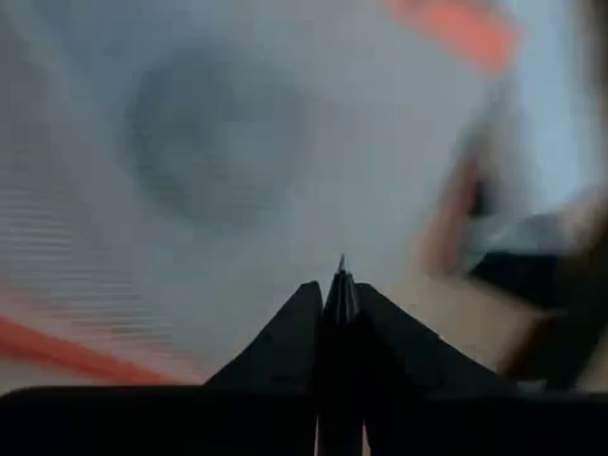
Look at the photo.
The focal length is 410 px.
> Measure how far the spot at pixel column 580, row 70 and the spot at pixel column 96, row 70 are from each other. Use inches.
About 14.7 in
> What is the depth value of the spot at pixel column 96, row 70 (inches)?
About 6.2 in
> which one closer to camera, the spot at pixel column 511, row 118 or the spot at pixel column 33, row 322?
The spot at pixel column 33, row 322
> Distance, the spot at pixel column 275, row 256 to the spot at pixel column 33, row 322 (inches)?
About 4.1 in
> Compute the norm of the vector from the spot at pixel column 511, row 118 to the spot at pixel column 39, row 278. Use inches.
About 12.1 in
